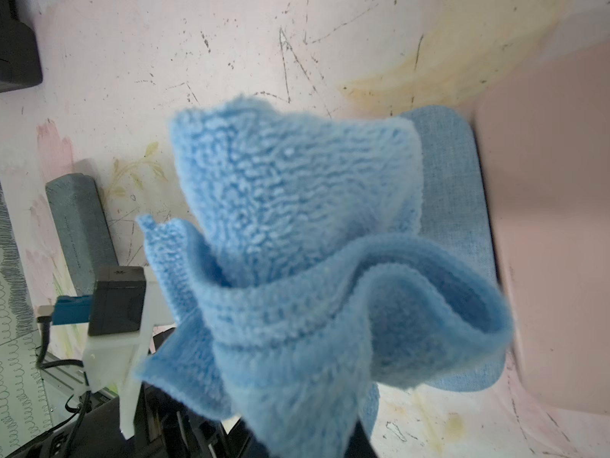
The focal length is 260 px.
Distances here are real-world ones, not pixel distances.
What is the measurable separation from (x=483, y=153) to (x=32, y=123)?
1.987 ft

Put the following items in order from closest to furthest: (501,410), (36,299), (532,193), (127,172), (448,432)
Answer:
(532,193) < (501,410) < (448,432) < (127,172) < (36,299)

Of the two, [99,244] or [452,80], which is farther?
[99,244]

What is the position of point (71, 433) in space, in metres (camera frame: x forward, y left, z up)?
(0.172, 0.156, -0.127)

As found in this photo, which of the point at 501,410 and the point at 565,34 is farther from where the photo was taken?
the point at 501,410

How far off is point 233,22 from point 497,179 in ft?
0.74

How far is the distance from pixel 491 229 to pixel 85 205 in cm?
44.0

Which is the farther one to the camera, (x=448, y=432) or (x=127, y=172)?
(x=127, y=172)

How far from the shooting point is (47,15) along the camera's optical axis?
0.33m

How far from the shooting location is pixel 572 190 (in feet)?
0.40

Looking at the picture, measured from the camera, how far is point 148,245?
92 millimetres

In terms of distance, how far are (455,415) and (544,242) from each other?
141mm

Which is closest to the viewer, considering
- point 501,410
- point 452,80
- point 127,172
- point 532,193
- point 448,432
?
point 532,193

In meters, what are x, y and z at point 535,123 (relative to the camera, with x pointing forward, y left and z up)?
(0.122, -0.110, 0.047)

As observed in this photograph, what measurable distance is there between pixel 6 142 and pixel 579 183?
2.521 feet

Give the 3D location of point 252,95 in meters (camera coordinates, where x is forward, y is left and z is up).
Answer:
(0.219, 0.045, 0.107)

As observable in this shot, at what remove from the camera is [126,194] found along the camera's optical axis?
0.33 metres

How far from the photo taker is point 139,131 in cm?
29.3

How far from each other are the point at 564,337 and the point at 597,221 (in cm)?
5.7

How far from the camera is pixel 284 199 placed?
0.178 ft

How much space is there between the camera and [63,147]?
376mm

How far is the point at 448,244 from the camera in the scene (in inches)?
5.63

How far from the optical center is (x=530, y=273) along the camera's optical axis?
0.440 feet
